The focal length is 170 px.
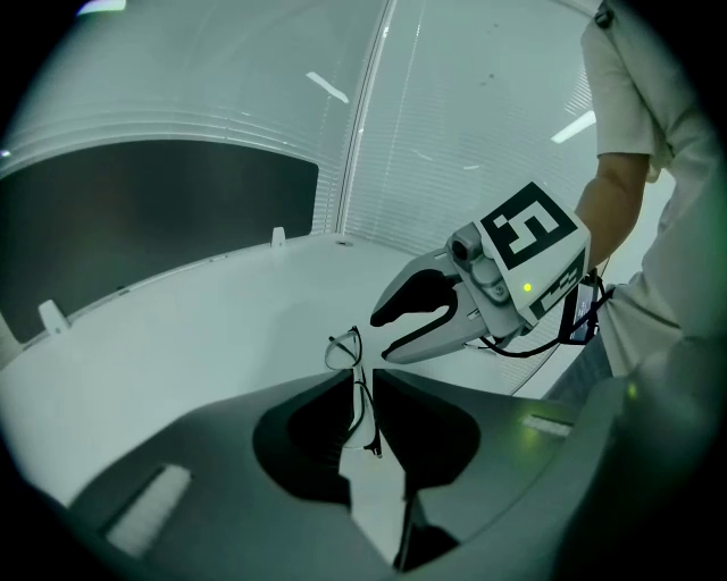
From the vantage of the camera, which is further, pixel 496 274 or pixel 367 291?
pixel 367 291

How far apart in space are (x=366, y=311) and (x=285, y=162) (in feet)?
1.474

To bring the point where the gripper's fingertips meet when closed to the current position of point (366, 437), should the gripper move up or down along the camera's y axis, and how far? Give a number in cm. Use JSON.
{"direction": "down", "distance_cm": 8.9}

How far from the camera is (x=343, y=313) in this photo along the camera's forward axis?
0.924ft

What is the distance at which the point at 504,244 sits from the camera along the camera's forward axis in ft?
0.345

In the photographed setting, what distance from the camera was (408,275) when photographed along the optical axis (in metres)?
0.181

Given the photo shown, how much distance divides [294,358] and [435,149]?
2.613ft

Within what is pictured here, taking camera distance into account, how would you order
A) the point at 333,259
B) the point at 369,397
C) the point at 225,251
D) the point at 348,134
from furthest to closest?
1. the point at 348,134
2. the point at 333,259
3. the point at 225,251
4. the point at 369,397

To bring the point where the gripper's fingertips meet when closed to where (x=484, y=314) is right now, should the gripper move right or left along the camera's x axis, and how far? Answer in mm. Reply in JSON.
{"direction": "right", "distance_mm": 88}

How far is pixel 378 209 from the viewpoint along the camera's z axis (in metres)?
0.704

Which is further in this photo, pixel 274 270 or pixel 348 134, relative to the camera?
pixel 348 134

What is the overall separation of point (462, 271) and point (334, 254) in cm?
41.9

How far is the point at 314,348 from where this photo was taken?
208mm

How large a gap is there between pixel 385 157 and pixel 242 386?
0.837 meters

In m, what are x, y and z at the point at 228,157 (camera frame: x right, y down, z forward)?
(-0.283, -0.276, 0.250)

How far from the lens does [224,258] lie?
347 mm

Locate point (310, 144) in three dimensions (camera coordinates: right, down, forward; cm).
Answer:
(-17.9, -48.7, 46.6)

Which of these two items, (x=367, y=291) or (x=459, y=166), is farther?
(x=459, y=166)

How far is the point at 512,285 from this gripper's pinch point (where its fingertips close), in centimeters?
11.3

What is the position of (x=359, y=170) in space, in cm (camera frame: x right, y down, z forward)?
(-1.8, -52.6, 67.8)

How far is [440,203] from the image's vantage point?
23.53 inches

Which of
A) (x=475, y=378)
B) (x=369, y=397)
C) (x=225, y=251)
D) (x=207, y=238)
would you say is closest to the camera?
(x=369, y=397)

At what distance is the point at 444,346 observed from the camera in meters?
0.130

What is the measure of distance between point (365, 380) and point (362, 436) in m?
0.062

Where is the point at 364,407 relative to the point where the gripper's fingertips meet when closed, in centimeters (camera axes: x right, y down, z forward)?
(-0.7, 7.2, 4.8)

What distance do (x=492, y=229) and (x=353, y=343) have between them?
0.674 ft

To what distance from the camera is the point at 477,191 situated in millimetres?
524
